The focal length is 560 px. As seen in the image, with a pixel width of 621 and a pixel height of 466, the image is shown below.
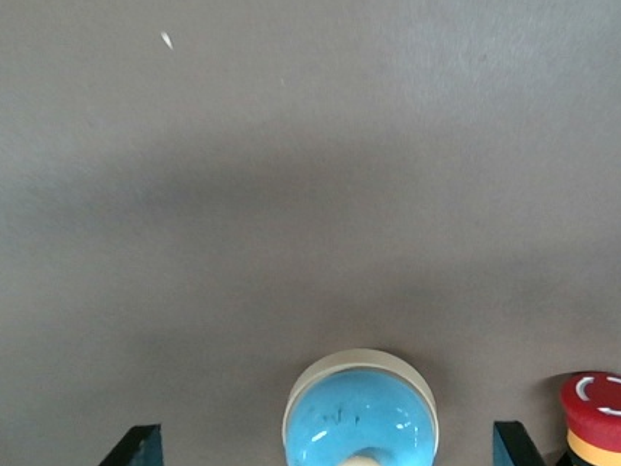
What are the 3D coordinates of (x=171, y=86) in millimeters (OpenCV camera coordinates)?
(-52, -56, 220)

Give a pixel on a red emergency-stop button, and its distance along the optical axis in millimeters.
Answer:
[611,423], 194 millimeters

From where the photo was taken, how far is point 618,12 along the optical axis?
195mm

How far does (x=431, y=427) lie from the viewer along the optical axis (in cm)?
21.3

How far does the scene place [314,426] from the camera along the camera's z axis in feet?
0.685

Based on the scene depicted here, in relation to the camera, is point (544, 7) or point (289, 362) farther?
point (289, 362)

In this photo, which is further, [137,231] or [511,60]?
[137,231]

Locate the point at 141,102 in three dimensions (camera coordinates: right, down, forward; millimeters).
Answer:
(-65, -50, 222)

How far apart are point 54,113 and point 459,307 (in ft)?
0.582

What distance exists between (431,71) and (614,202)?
88 mm

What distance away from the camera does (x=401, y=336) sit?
0.758 ft

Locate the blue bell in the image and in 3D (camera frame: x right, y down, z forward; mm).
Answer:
(359, 433), at (18, 73, 203)

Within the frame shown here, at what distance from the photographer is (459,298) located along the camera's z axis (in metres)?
0.225

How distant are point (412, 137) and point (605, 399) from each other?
0.410 feet

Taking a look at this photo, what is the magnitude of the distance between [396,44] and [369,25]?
0.012 m

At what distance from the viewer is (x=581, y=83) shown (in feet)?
0.661

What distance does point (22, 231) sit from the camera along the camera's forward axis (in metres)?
0.239

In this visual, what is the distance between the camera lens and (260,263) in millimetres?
231
